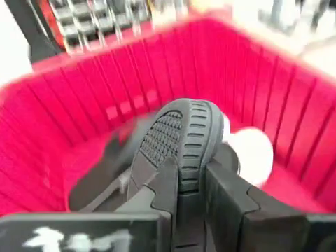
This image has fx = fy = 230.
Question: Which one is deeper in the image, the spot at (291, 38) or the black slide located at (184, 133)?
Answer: the spot at (291, 38)

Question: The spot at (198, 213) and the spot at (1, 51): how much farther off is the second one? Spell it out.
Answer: two thousand eight hundred seventy-nine millimetres

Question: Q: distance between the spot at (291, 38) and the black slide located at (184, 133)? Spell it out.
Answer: two thousand eight hundred thirty-eight millimetres

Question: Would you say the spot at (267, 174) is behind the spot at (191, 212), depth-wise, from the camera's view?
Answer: yep

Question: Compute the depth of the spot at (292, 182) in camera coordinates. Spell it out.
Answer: three hundred sixty-nine millimetres

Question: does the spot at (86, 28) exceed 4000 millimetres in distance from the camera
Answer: nope

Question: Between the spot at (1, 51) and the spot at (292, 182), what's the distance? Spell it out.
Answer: three thousand seven hundred sixteen millimetres

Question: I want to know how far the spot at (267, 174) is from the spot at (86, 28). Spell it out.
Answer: two thousand one hundred forty-two millimetres

